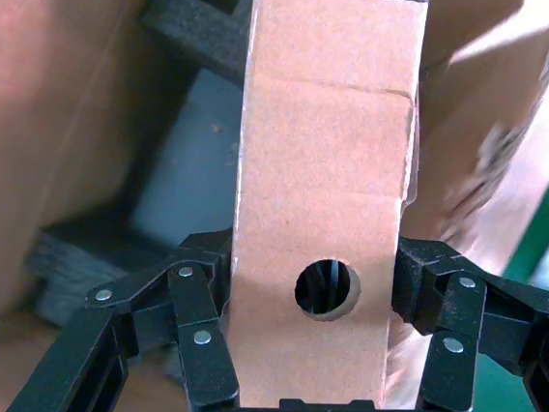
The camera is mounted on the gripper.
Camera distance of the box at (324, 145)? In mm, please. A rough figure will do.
126 mm.

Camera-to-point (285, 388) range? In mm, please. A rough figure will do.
133 mm.

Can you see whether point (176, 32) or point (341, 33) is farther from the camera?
Point (176, 32).

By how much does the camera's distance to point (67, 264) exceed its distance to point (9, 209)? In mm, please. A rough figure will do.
66 mm.

